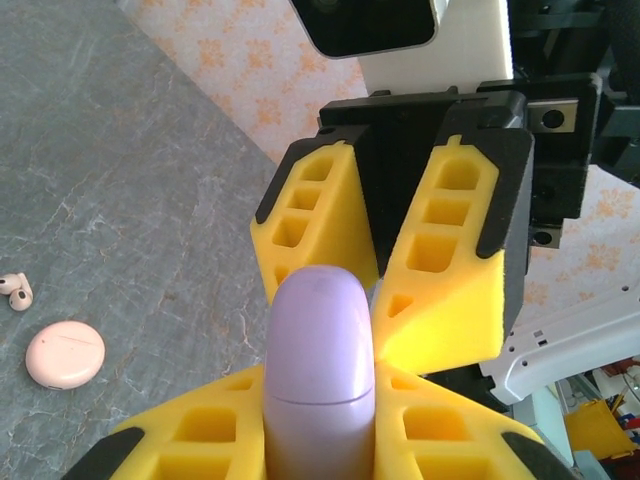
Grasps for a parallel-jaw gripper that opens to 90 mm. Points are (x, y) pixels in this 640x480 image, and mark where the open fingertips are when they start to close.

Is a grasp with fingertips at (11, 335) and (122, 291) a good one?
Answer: No

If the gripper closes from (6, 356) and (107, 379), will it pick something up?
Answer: Yes

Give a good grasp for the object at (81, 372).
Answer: [[17, 334], [107, 381]]

